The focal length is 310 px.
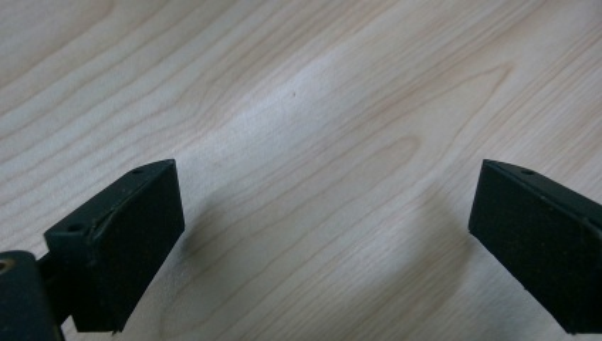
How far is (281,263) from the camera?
9.8cm

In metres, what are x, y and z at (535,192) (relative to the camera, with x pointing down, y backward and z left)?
(0.005, -0.067, -0.052)

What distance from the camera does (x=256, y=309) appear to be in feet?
0.308

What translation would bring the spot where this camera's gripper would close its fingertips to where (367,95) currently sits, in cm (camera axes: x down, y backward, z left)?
(-3.0, -0.3, -1.5)

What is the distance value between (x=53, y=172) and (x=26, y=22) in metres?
0.069

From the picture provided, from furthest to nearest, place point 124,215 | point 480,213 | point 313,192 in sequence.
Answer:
1. point 313,192
2. point 480,213
3. point 124,215

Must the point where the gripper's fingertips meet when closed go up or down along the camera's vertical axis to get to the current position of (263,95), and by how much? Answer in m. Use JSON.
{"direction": "up", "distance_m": 0.030}

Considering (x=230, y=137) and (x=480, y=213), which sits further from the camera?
(x=230, y=137)

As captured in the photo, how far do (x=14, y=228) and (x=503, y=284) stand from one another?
0.521 feet

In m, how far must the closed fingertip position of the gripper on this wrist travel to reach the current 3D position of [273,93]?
0.037

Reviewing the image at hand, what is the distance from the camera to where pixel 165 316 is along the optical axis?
0.093 metres

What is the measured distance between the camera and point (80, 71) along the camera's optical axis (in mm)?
119

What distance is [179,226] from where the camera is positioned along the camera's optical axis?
0.299 feet

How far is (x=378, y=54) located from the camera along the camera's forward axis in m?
0.120

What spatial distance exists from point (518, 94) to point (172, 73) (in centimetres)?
13.2

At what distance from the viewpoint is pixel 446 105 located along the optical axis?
0.373 ft

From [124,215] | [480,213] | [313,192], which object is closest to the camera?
[124,215]

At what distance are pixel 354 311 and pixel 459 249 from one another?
0.129 feet

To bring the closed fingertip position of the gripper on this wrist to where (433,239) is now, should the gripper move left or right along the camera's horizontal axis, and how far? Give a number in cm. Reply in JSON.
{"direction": "right", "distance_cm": 3.3}

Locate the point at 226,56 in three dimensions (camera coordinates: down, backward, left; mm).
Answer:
(-45, -120, 29)

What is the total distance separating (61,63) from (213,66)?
60mm

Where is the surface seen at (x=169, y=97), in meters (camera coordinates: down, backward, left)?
(-0.028, -0.115, 0.049)

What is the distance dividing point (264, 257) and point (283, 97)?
0.058 metres

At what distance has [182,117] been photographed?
0.113 meters

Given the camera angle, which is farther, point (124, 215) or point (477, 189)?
point (477, 189)

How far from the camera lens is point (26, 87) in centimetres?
11.7

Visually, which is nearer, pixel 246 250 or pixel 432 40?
pixel 246 250
